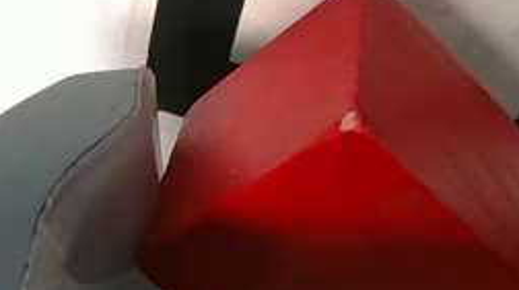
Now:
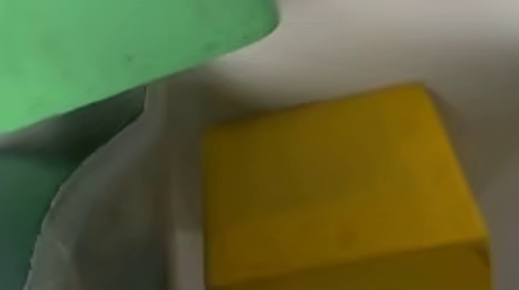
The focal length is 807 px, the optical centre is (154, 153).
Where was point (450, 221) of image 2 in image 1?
moved
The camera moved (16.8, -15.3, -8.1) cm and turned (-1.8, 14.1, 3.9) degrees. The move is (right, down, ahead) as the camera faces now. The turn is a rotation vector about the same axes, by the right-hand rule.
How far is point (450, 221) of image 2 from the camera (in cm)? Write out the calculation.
Match in image 1: it moved, so can't triangulate
Depth by eye ≈ 11.2 cm
